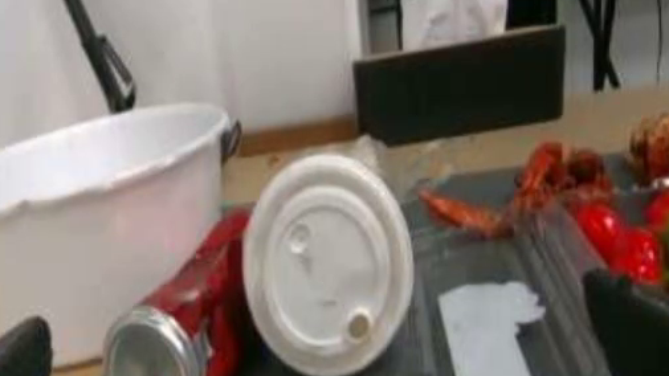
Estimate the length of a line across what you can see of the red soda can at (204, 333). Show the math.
True size ≈ 5.7 cm
Edge pixels: (160, 288), (238, 367)
Size in the image = √((238 − 160)² + (367 − 288)²) = 111 px
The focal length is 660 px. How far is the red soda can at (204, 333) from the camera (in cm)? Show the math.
Distance from the camera = focal length × true size ÷ size in the image = 660 × 5.7 ÷ 111 = 33.9 cm
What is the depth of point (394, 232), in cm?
33.4
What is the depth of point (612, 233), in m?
0.385
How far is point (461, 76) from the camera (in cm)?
71.5
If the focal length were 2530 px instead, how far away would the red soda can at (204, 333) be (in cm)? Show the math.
Distance from the camera = focal length × true size ÷ size in the image = 2530 × 5.7 ÷ 111 = 129.9 cm
